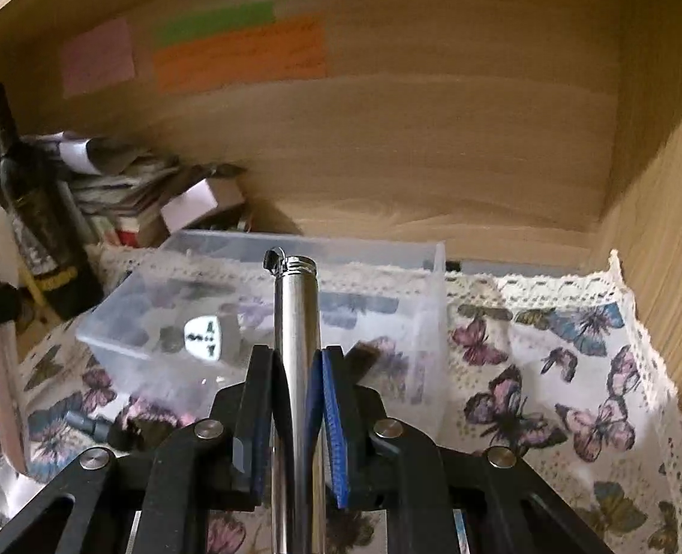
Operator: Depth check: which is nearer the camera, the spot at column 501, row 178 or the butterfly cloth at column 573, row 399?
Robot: The butterfly cloth at column 573, row 399, I think.
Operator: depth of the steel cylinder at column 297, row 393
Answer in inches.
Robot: Its depth is about 4.2 inches.
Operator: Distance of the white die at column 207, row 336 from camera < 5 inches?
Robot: no
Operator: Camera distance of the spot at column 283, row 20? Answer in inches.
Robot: Its depth is about 12.0 inches.
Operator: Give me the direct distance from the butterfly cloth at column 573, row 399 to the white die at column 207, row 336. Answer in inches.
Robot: Around 11.8 inches, point to point.
